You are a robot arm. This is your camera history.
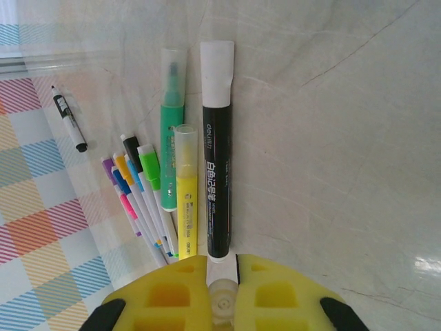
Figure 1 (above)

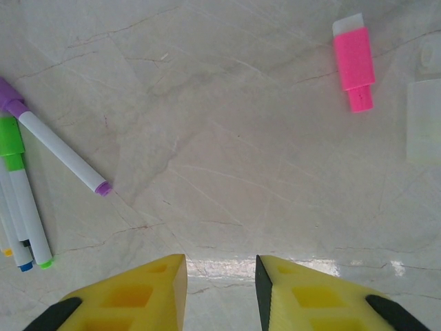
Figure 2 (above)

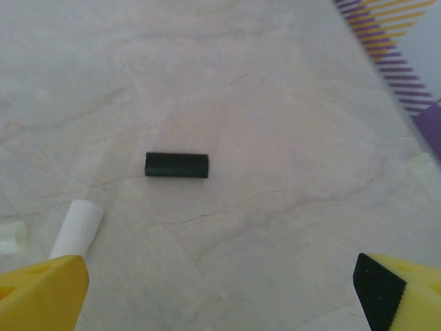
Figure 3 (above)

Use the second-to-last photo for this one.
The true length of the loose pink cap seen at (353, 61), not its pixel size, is 41 mm.
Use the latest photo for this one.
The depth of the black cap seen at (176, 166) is 163 mm.
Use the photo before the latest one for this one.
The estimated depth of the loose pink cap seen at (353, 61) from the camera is 117 mm.
